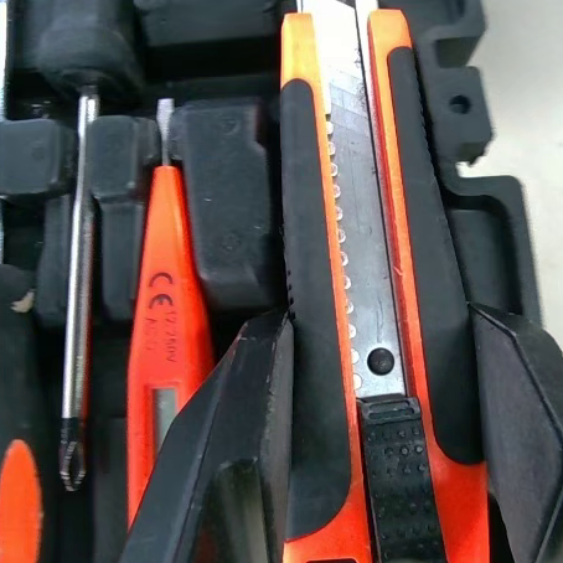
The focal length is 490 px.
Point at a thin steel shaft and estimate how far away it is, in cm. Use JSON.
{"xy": [73, 309], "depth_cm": 10.3}
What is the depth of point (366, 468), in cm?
8.3
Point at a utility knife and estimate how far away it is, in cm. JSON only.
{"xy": [373, 309], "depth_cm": 9.5}
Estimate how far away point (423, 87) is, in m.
0.110
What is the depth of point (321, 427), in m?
0.084
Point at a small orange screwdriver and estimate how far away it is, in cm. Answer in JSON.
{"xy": [164, 314], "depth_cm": 10.0}
